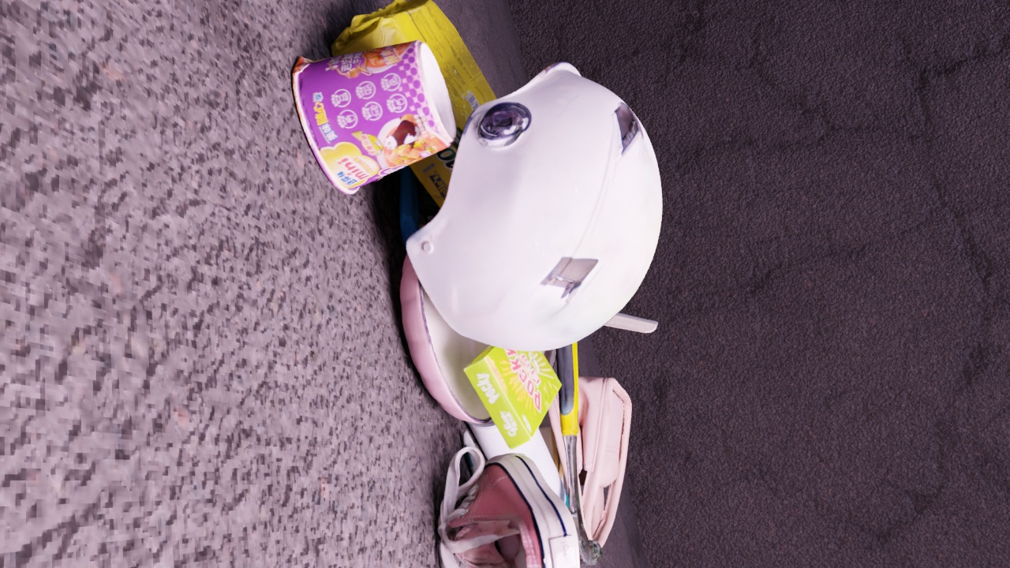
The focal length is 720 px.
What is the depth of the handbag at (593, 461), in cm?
99.0
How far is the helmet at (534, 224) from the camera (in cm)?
62.6
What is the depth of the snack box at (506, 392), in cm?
70.4
